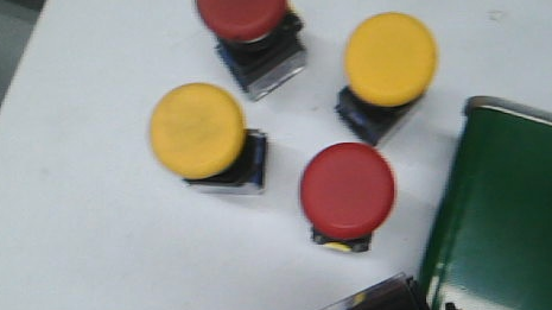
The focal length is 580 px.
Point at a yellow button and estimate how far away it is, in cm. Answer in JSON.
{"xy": [198, 119], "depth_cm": 23.2}
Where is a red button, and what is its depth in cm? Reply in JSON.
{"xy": [348, 181], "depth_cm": 22.9}
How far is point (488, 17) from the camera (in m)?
0.317
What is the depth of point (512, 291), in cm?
23.0
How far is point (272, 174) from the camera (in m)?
0.306
